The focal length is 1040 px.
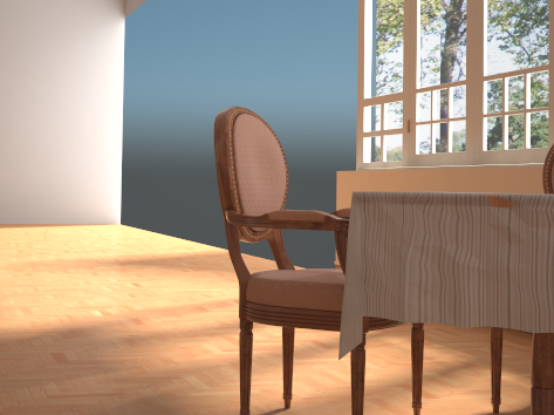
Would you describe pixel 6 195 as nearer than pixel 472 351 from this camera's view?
No

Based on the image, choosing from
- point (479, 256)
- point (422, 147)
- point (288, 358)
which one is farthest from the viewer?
point (422, 147)

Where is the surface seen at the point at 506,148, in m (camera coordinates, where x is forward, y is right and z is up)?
(5.59, 1.22, 0.32)

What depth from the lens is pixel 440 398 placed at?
3.50 meters

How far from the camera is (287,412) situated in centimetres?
322

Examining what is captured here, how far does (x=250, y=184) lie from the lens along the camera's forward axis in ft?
10.0

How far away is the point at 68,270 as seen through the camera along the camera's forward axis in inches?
321

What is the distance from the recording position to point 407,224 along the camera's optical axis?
2.52 m

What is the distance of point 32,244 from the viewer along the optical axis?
1137cm

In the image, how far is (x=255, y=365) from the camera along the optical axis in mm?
4036

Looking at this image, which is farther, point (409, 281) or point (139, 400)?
point (139, 400)

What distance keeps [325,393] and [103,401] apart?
2.43ft

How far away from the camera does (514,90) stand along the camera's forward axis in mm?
5506

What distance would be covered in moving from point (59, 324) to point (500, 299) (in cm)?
309

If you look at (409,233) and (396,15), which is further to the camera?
(396,15)

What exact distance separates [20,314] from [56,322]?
0.37 m

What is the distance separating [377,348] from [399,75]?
2774 millimetres

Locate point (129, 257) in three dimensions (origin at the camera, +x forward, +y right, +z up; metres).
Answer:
(9.68, -1.38, -0.46)

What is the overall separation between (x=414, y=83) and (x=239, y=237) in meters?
3.81

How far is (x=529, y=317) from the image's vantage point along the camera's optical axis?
239 cm

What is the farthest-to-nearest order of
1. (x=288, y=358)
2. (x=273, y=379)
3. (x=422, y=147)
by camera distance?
(x=422, y=147), (x=273, y=379), (x=288, y=358)

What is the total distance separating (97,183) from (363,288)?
14.9 m

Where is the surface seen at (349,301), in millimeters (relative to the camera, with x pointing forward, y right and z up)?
(2570, 177, -229)
